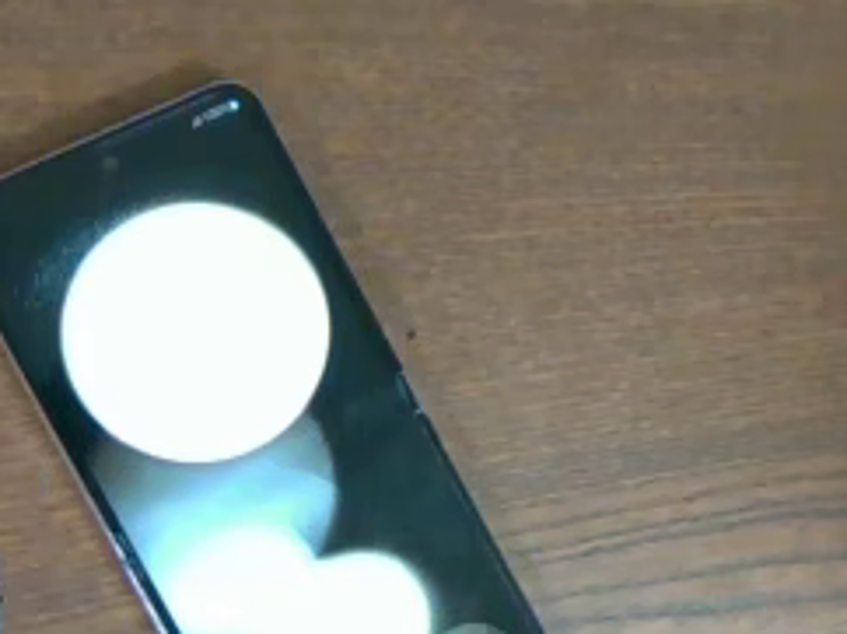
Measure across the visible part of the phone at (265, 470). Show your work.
Physical span ~ 7.1 cm
Edges: (115, 551), (411, 392)
Span in pixels = sqrt((411 - 115)**2 + (551 - 392)**2) = 336 px
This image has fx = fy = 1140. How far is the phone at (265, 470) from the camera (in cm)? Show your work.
Distance from the camera = focal length * physical span / span in pixels = 1140 * 7.1 / 336 = 24.1 cm
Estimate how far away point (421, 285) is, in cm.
27.5
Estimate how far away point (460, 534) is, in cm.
26.2
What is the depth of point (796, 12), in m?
0.327
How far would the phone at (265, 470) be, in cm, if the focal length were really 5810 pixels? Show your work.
Distance from the camera = focal length * physical span / span in pixels = 5810 * 7.1 / 336 = 122.8 cm
